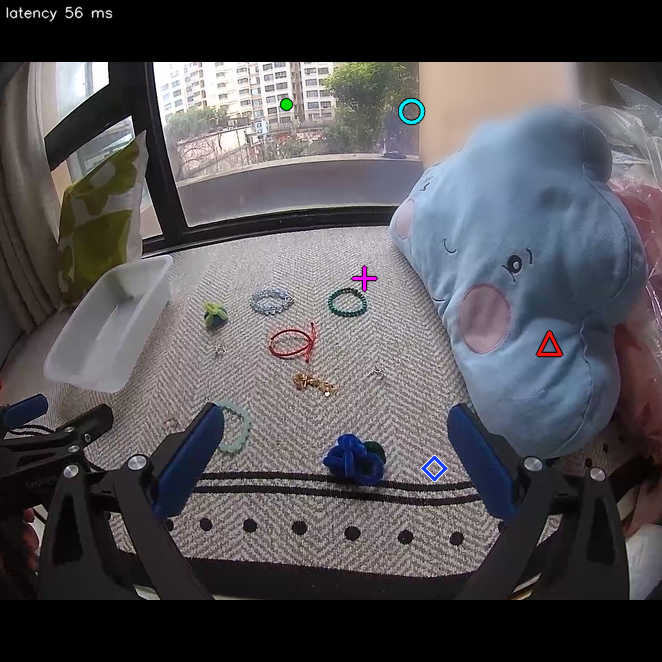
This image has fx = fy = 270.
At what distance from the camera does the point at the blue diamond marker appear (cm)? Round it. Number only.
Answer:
23
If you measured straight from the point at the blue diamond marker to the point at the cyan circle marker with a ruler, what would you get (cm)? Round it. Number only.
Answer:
71
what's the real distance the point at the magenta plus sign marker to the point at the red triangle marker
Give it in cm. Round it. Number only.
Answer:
32
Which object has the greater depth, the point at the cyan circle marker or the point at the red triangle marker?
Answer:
point at the cyan circle marker
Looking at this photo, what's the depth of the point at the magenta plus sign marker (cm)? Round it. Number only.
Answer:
45
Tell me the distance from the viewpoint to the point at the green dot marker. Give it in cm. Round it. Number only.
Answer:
45
